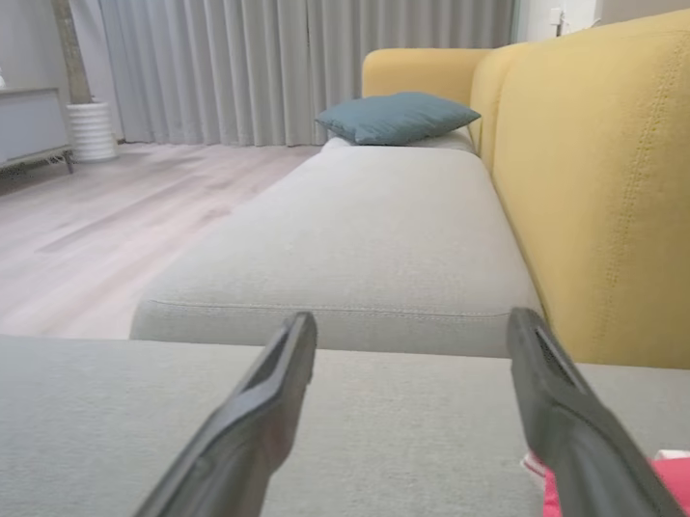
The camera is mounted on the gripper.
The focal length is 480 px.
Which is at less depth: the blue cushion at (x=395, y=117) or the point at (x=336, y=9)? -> the blue cushion at (x=395, y=117)
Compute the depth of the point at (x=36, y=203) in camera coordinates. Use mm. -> 2452 millimeters
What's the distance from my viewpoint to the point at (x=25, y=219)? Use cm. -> 220.7 centimeters
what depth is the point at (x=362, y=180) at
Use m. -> 1.078 meters
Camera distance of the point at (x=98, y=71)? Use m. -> 3.736 meters
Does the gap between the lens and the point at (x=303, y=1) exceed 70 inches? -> yes
